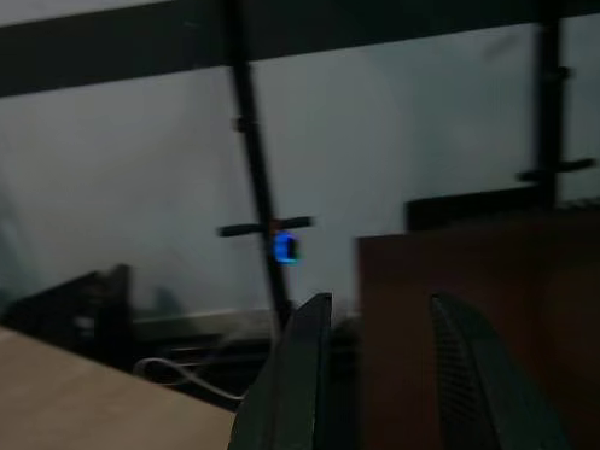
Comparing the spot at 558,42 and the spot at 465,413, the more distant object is the spot at 558,42.
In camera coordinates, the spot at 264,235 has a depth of 122.5 cm.
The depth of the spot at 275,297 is 129.6 cm.
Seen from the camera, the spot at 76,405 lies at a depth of 45.0 cm.
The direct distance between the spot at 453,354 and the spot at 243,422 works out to 3.9 cm.
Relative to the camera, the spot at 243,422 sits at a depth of 7.0 cm.
